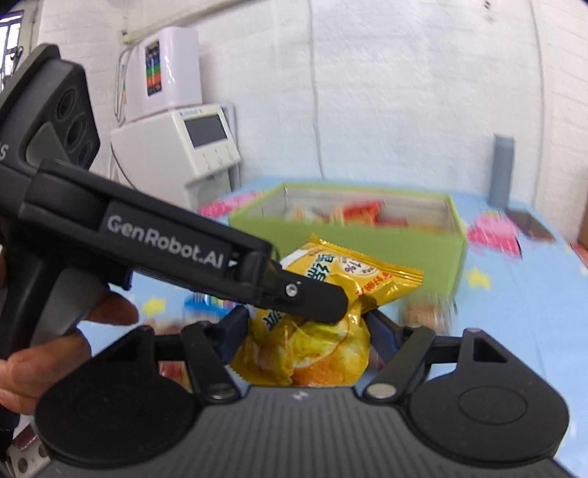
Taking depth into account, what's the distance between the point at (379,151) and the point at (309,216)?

Roughly 441 millimeters in a straight line.

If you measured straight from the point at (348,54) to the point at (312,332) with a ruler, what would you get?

Estimated: 780 millimeters.

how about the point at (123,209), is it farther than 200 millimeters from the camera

No.

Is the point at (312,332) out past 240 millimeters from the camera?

No.

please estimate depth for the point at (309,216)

About 409 millimeters.

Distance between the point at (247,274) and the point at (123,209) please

About 46 millimeters apart.

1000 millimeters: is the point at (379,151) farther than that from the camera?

No.

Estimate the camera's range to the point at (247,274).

Maybe 91 millimeters.

